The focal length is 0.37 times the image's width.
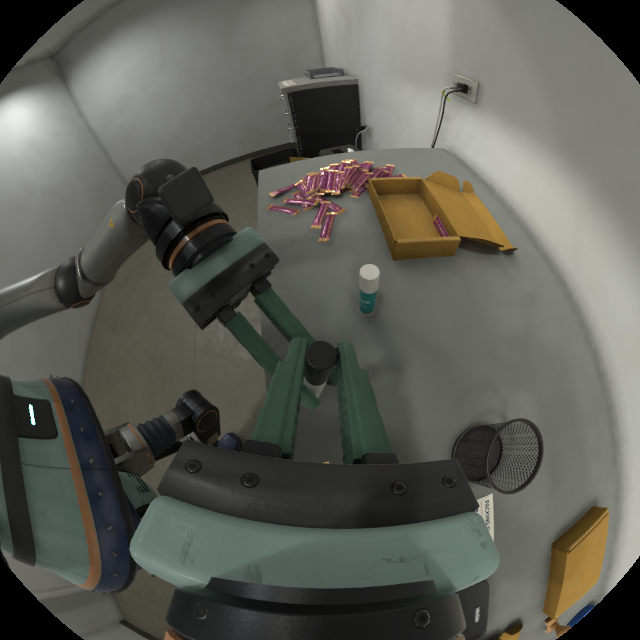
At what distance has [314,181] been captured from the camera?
1.671 feet

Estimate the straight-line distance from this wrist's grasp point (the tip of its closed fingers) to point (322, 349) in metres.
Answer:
0.03

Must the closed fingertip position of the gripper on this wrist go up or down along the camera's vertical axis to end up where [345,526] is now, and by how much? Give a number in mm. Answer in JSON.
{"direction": "down", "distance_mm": 23}

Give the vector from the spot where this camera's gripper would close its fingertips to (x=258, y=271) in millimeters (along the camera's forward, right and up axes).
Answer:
(9, -48, 58)

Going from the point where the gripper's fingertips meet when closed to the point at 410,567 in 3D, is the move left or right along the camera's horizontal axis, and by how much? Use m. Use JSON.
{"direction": "right", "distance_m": 0.016}

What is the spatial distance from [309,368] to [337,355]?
18 mm

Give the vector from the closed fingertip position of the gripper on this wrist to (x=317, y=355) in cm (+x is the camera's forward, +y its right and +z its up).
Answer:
(-3.0, -0.3, 0.1)

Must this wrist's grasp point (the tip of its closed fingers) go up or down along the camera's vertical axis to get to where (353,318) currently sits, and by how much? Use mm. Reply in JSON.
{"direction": "up", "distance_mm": 24}

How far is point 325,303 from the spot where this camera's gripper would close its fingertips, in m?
0.21

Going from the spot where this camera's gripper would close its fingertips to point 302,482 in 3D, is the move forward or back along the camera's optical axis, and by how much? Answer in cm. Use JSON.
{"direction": "back", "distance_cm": 11.8}

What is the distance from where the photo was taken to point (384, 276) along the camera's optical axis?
1.261 feet

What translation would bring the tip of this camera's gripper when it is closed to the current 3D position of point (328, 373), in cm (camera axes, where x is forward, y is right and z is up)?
(-2.0, 0.4, -1.2)

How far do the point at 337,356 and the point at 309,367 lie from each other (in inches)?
0.72

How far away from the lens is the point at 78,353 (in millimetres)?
1262

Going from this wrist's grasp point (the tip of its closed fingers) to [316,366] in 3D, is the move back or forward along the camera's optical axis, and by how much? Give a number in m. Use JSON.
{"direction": "back", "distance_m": 0.033}

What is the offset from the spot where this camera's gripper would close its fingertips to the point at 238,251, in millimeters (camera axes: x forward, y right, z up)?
(4, -63, 74)

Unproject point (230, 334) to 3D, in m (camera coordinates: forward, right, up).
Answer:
(1.239, -0.486, -0.079)

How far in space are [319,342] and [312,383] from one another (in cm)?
4.2

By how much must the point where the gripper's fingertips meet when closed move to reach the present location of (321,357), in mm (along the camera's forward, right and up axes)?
(-31, 0, 0)

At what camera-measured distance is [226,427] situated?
1.01 metres
